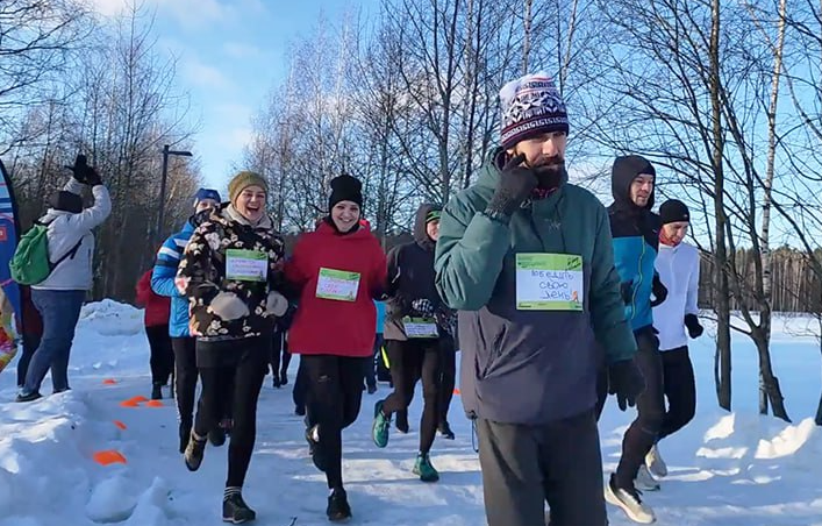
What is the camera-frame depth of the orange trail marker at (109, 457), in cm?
482.4
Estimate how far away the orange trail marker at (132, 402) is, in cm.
748.0
